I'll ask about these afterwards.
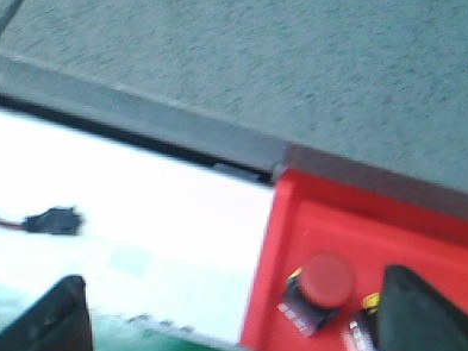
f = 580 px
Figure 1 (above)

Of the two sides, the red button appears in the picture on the right.
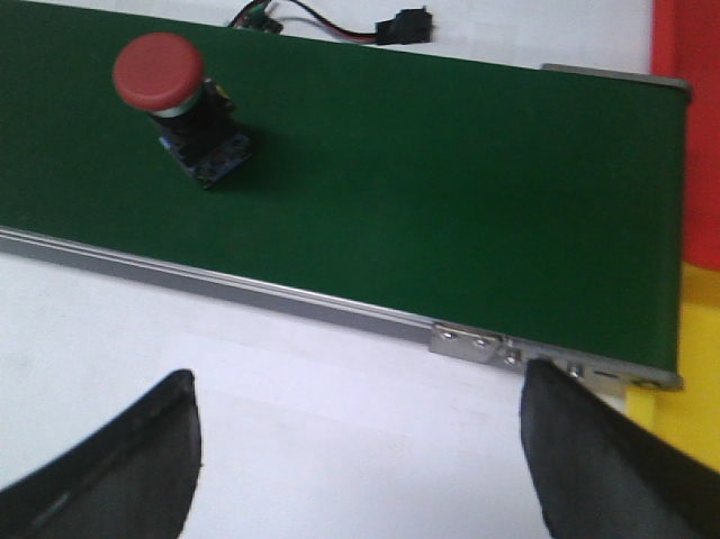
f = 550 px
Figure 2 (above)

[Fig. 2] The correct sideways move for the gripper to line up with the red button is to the left.
